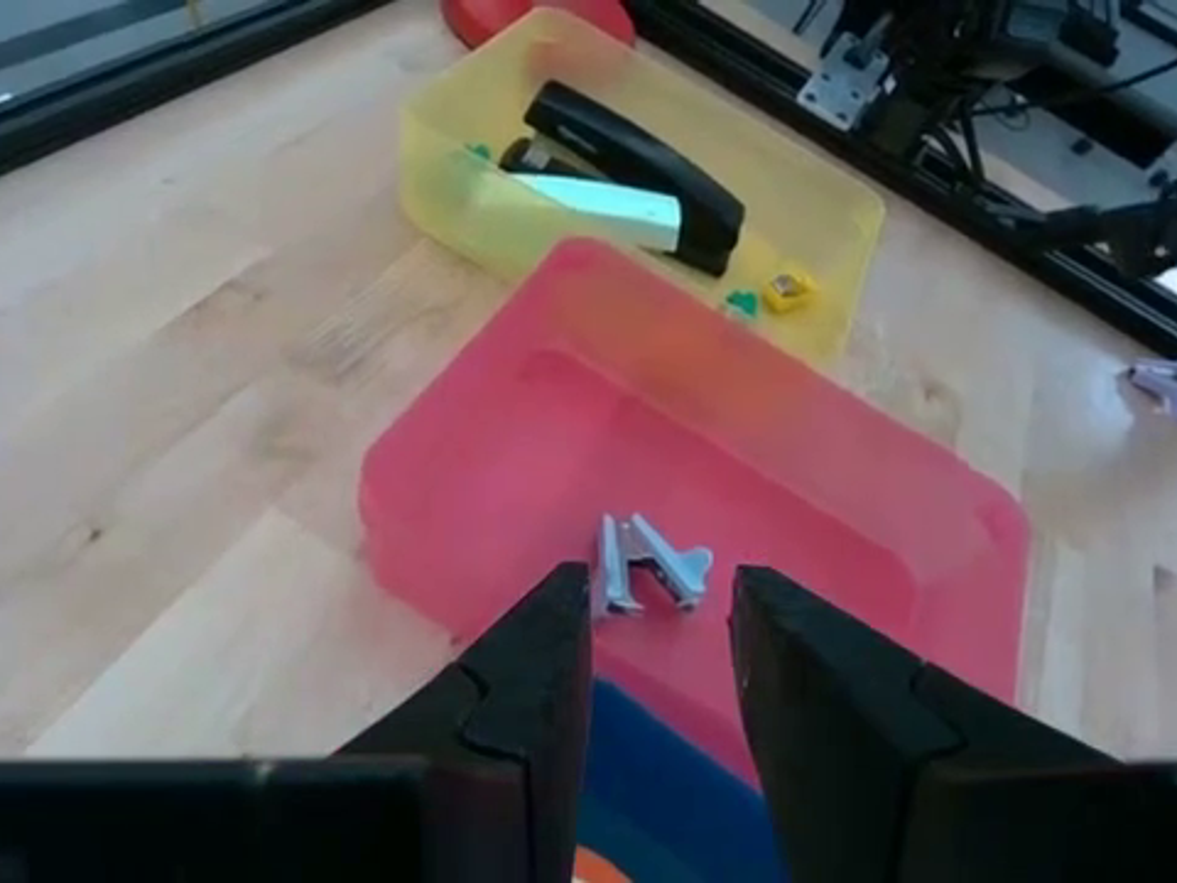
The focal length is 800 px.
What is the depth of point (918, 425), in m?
0.489
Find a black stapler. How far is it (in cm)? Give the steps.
Pixel: (567, 118)
Edges: (539, 94), (733, 249)
Apparent size = √((733 - 539)² + (249 - 94)²) = 248 px
Physical size ≈ 14.5 cm
Depth = focal length × physical size / apparent size = 800 × 14.5 / 248 = 46.8 cm
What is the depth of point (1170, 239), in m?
0.461
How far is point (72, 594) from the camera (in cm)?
27.6
